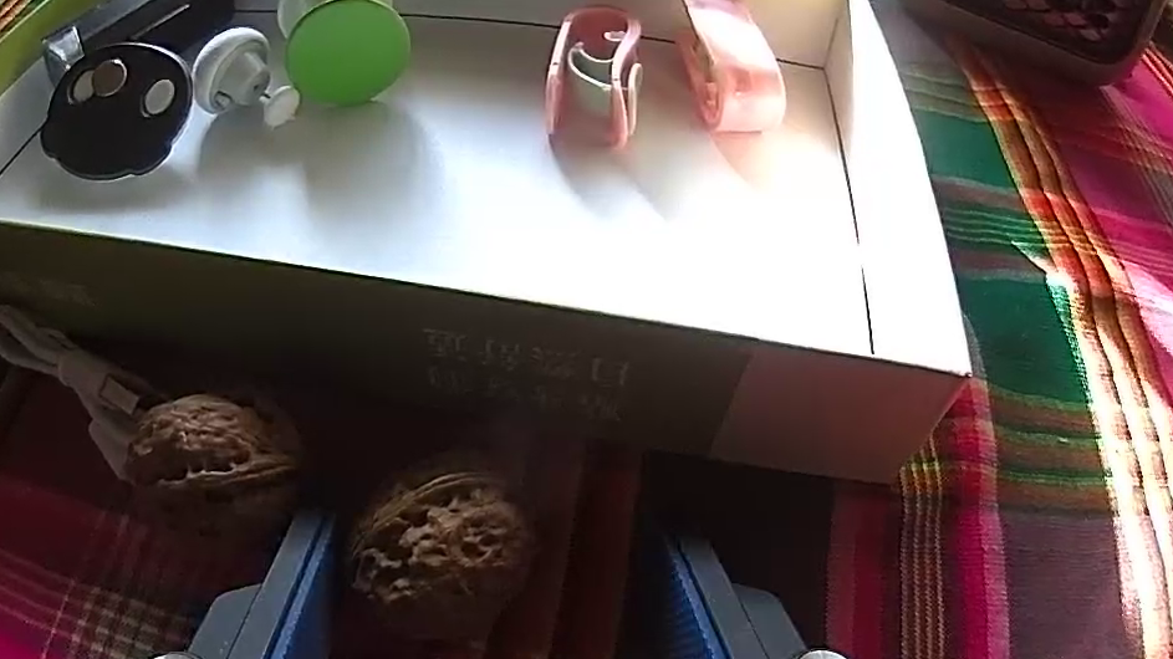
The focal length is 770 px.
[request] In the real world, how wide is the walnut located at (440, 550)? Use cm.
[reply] around 2.5 cm
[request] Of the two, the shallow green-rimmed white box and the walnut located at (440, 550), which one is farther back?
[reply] the shallow green-rimmed white box
